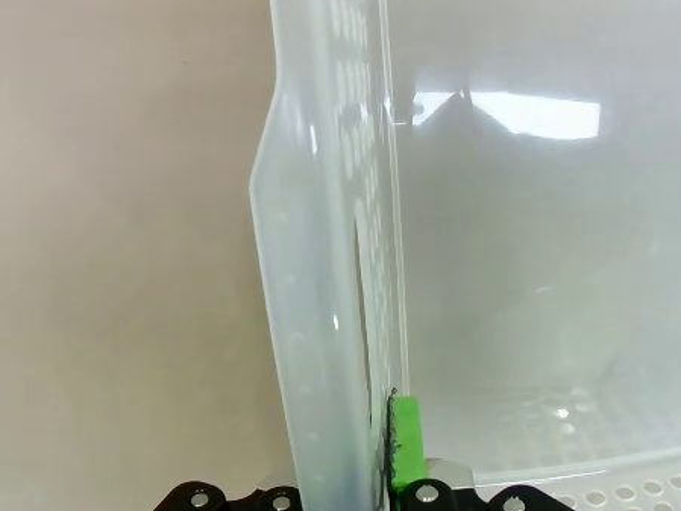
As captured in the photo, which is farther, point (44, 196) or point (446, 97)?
point (44, 196)

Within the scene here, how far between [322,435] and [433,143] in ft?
0.321

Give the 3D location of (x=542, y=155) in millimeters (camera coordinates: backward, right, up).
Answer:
(-157, 61, 31)

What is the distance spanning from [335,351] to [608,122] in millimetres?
118

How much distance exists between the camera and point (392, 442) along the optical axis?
119 mm

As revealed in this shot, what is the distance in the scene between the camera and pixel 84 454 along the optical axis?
0.224 meters

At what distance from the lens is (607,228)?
16.3cm

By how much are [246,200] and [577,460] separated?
0.161m

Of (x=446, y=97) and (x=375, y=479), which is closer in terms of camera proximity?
(x=375, y=479)

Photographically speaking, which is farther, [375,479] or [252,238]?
[252,238]

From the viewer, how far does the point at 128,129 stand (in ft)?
0.562

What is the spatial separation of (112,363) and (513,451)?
0.527ft

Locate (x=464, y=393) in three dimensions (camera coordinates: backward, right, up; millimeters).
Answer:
(-188, 44, -49)

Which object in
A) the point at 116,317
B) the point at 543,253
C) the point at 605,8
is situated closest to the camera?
the point at 605,8

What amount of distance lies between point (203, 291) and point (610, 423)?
0.161 metres

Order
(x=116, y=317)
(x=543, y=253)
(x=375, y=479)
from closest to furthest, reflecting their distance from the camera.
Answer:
(x=375, y=479)
(x=543, y=253)
(x=116, y=317)

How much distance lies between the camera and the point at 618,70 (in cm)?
14.6

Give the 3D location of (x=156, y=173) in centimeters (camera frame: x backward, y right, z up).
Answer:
(-17.5, -6.1, 2.7)

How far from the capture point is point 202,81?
0.532ft

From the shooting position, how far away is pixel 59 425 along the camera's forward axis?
221 mm

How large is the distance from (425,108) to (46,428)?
0.215 metres

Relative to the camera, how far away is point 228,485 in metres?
0.214

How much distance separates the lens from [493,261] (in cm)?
17.0
